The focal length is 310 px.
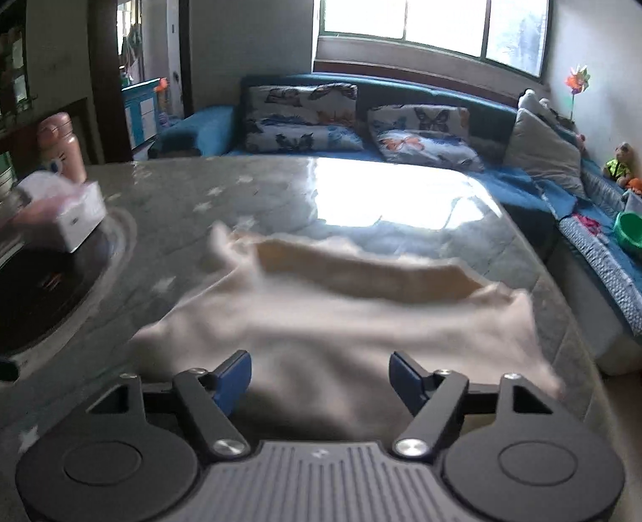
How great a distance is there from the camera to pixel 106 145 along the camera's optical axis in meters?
1.95

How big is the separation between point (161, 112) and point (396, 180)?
3639 millimetres

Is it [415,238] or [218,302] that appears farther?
[415,238]

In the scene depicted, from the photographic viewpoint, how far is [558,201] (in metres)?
1.28

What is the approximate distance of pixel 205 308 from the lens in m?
0.20

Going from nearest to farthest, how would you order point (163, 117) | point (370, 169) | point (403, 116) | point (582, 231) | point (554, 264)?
point (370, 169)
point (582, 231)
point (554, 264)
point (403, 116)
point (163, 117)

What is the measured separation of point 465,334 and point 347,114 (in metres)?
1.65

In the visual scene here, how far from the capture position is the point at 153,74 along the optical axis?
311.2 centimetres

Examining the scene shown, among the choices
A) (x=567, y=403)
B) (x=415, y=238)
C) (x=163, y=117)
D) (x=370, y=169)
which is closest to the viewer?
(x=567, y=403)

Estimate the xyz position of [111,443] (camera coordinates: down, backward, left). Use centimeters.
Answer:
(3.7, -4.6, 4.4)

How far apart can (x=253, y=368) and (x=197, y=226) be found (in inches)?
8.51

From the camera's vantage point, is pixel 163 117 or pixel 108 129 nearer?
pixel 108 129

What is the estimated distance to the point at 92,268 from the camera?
0.27m

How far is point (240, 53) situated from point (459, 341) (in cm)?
201.3

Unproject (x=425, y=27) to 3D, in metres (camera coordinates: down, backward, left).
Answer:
(-1.961, -1.952, -0.858)

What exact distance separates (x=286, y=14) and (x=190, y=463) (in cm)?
207.3

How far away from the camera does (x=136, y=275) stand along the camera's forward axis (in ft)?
0.86

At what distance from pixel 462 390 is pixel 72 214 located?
41.4cm

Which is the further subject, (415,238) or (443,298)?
(415,238)

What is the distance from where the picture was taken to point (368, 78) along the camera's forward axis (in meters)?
1.62

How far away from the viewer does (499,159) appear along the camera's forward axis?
1.66 m

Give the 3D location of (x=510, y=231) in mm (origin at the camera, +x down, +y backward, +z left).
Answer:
(-43, -358, -251)

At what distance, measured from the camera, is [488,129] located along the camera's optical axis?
163.1cm
